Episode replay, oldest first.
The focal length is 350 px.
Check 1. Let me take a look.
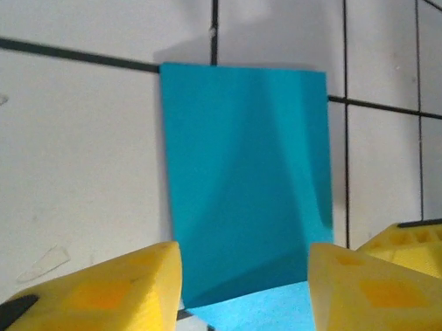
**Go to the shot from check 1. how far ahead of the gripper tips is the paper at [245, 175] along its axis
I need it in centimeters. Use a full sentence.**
Looking down the gripper's axis, the fingertips are behind the paper at [245, 175] by 6.8 centimeters.

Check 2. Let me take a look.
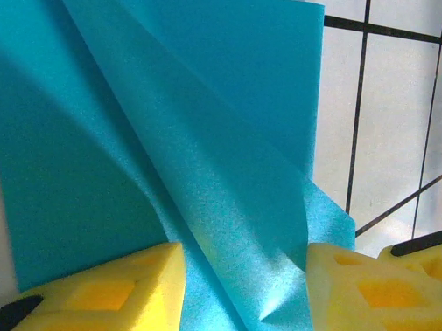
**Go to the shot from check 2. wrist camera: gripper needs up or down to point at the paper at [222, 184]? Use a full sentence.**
From the wrist cam's viewpoint, getting the tool on the paper at [222, 184] means going up.

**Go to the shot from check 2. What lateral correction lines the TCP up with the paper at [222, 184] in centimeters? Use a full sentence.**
The lateral move that lines the hand up with the paper at [222, 184] is 0.5 centimeters to the left.

